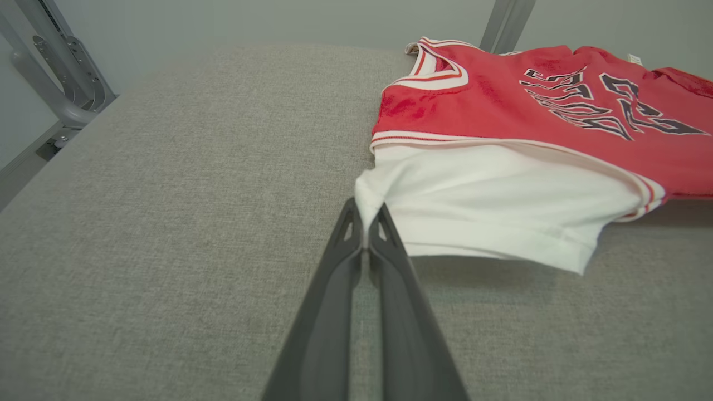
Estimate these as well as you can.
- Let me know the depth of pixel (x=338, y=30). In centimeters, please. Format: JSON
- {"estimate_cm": 61.3}
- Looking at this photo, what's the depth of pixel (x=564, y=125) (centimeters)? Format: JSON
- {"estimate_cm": 20.9}
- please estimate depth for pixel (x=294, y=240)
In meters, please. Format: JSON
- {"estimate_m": 0.155}
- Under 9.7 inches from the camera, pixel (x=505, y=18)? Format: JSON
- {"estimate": false}
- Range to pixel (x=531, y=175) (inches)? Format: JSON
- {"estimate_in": 6.0}
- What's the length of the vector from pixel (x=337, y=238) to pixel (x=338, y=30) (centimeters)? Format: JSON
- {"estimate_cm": 65.2}
